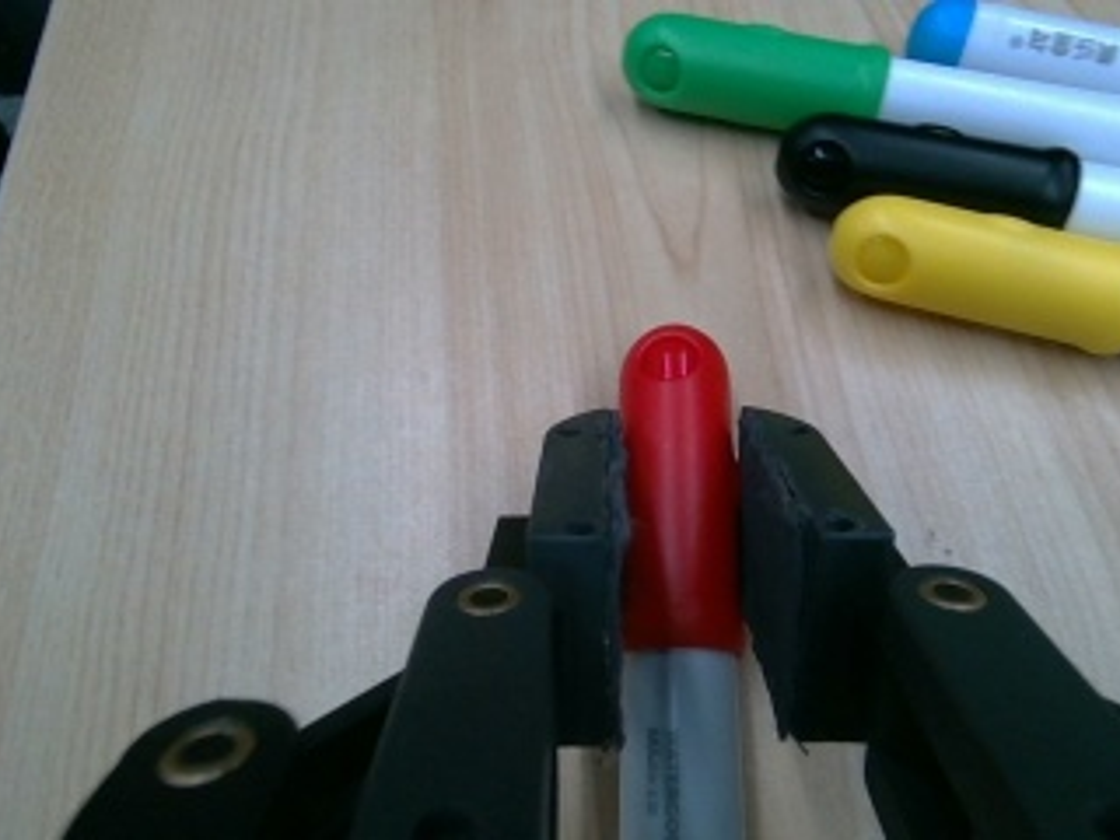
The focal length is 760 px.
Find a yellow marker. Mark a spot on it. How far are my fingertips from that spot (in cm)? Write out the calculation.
Where the fingertips would meet: at (675, 464), depth ≈ 11.2 cm
Yellow marker: at (1051, 285), depth ≈ 11.3 cm
Ahead = object depth - fingertip depth = 11.3 - 11.2 = 0.1 cm
Right of the fingertips ≈ 5.6 cm
Down from the fingertips ≈ -2.7 cm
Distance = √(ahead² + right² + down²) = √(0.1² + 5.6² + (-2.7)²) = 6.2 cm
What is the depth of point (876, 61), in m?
0.131
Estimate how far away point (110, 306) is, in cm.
13.0
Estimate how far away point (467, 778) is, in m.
0.048
